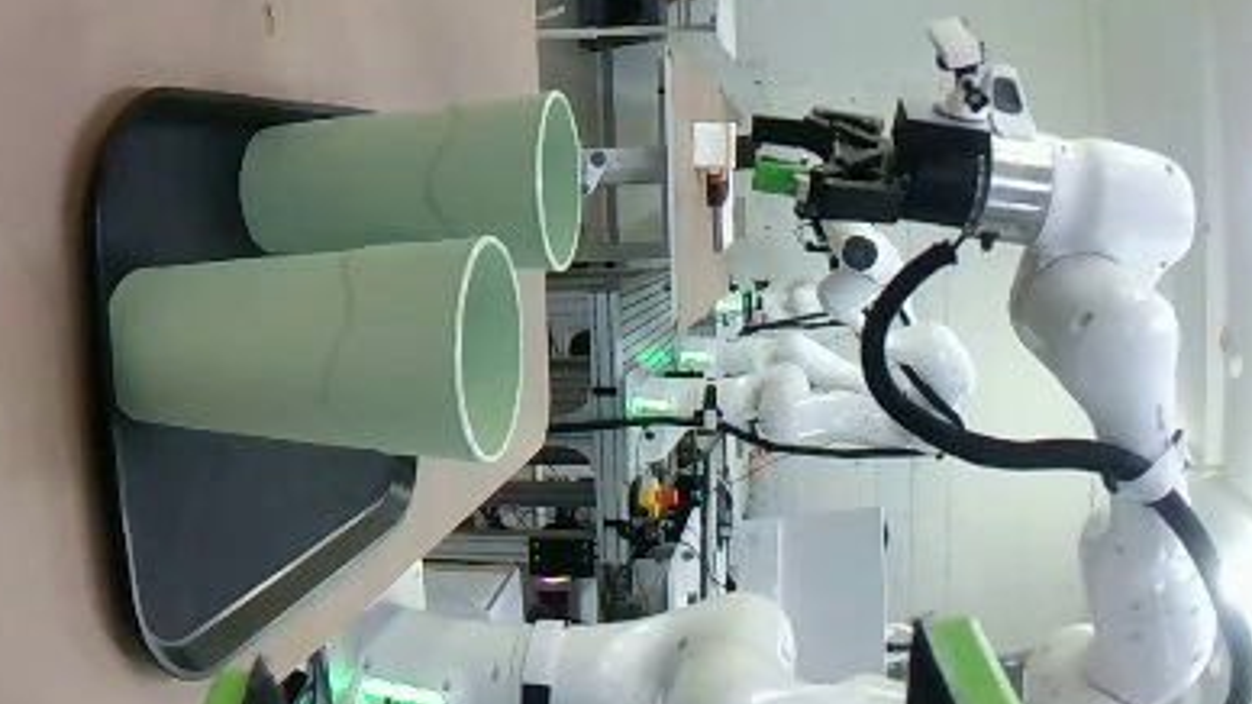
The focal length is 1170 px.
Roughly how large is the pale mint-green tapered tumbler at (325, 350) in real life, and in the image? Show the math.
Physical size ≈ 16.8 cm
Edges: (114, 350), (521, 350)
Size in pixels = 521 − 114 = 407 px
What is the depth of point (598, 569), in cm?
249.5
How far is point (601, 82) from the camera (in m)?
3.89
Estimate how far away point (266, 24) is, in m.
0.59
